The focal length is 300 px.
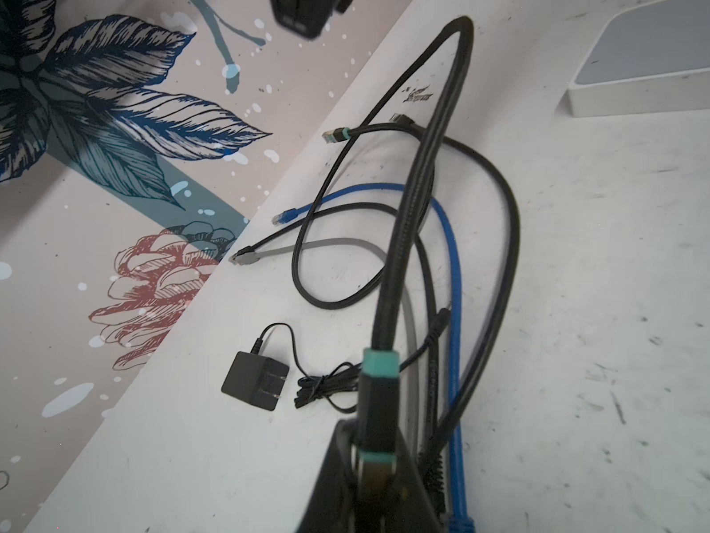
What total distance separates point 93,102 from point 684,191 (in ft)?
2.00

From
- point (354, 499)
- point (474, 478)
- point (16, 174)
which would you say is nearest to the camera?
point (354, 499)

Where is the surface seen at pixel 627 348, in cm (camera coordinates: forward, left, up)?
(12.9, -12.1, -3.4)

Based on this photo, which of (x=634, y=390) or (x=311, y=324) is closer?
(x=634, y=390)

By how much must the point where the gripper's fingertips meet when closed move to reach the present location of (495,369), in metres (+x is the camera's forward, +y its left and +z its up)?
(0.064, -0.073, -0.002)

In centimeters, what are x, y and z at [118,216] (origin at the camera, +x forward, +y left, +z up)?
(45.8, 35.3, 7.1)

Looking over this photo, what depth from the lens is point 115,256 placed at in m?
0.47

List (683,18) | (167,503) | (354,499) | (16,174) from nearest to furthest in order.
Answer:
1. (354,499)
2. (683,18)
3. (167,503)
4. (16,174)

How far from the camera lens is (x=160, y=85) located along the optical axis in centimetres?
44.5

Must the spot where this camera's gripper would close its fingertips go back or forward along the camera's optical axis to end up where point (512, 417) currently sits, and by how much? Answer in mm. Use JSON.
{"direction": "forward", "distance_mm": 49}

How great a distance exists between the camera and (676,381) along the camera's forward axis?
115 mm

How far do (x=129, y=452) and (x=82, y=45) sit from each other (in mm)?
483

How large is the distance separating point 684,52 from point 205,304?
0.52 metres

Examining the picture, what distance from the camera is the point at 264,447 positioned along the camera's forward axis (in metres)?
0.24

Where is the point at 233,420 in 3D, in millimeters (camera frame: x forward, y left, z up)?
(277, 109, -130)

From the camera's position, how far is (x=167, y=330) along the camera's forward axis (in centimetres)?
52.4

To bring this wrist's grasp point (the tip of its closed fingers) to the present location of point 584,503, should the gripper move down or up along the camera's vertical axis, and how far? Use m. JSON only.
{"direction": "down", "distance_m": 0.038}

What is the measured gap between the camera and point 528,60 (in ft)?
0.87

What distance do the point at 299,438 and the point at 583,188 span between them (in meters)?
0.24

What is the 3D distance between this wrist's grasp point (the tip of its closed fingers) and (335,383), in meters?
0.12

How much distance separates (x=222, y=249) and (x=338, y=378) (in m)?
0.41

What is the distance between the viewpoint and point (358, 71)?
1.955ft

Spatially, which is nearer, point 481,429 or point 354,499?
point 354,499

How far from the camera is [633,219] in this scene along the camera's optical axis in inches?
5.98

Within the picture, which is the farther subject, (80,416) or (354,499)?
(80,416)

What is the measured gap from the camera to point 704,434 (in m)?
0.10

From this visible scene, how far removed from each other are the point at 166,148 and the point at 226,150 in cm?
8.7
